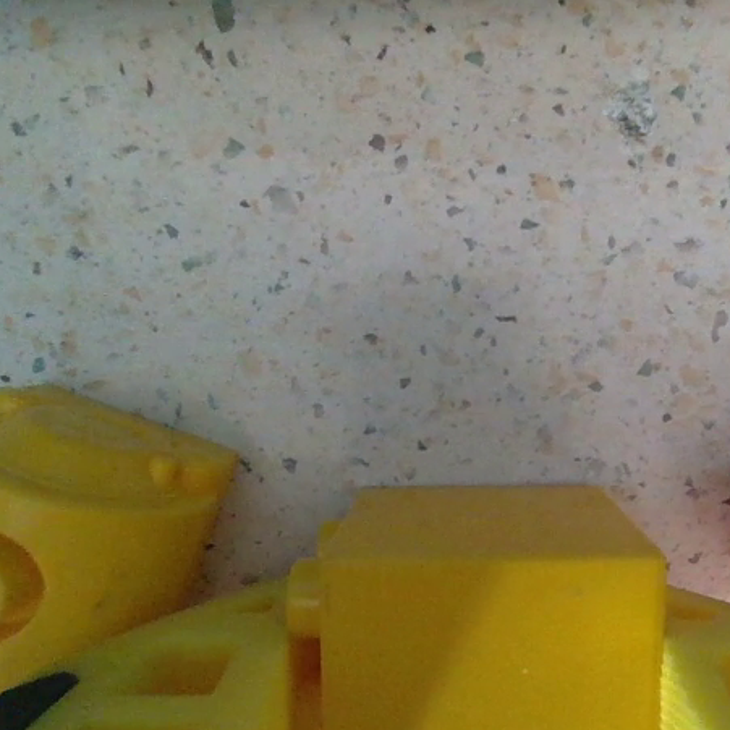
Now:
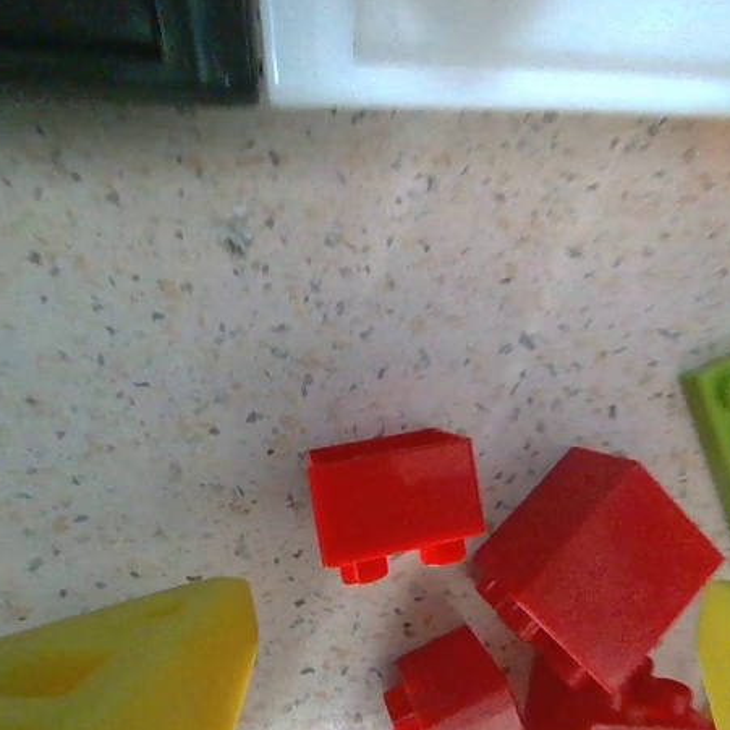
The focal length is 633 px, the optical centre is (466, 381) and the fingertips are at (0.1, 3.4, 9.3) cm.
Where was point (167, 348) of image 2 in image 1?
[540, 269]
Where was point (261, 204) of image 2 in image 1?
[668, 65]
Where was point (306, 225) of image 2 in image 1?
[729, 96]
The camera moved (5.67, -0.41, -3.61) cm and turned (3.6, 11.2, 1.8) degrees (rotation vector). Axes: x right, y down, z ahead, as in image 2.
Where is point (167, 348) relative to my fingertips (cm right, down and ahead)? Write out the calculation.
In image 1: (540, 269)
Lens distortion: small
With the camera's turn undone = (540, 269) rotated by (-3.6, -11.2, -1.8) degrees = (413, 310)
Parallax in x = 413 - 167 = 246 px
Pixels from centre = 413 - 466 = -53 px
Depth = (focal length · move right - pixels from centre · move ahead) / parallax = (633 · 5.67 - (-53) · (-3.61)) / 246 = (3589.11 - 191.33) / 246 = 3397.78 / 246 = 13.8 cm
Right of the camera = (x - centre x) · depth / focal length = (167 - 466) · 13.8 / 633 = -6.5 cm
Down from the camera = (y - centre y) · depth / focal length = (348 - 381) · 13.8 / 633 = -0.7 cm
From the fingertips = (right, down, depth) - fingertips = (-6.5, -0.7, 13.8) - (0.1, 3.4, 9.3) = (-6.6, -4.1, 4.5) cm
Would the fingertips close on that exact spot? no
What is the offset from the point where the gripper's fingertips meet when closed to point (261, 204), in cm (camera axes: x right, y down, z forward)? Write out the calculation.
In image 1: (668, 65)
Lens distortion: small
With the camera's turn undone = (668, 65) rotated by (-3.6, -11.2, -1.8) degrees = (526, 121)
Parallax in x = 526 - 261 = 265 px
Pixels from centre = 526 - 466 = 60 px
Depth = (focal length · move right - pixels from centre · move ahead) / parallax = (633 · 5.67 - 60 · (-3.61)) / 265 = (3589.11 - (-216.6)) / 265 = 3805.71 / 265 = 14.4 cm
Right of the camera = (x - centre x) · depth / focal length = (261 - 466) · 14.4 / 633 = -4.7 cm
Down from the camera = (y - centre y) · depth / focal length = (204 - 381) · 14.4 / 633 = -4.0 cm
From the fingertips = (right, down, depth) - fingertips = (-4.7, -4.0, 14.4) - (0.1, 3.4, 9.3) = (-4.8, -7.4, 5.1) cm
Would the fingertips close on that exact spot? no
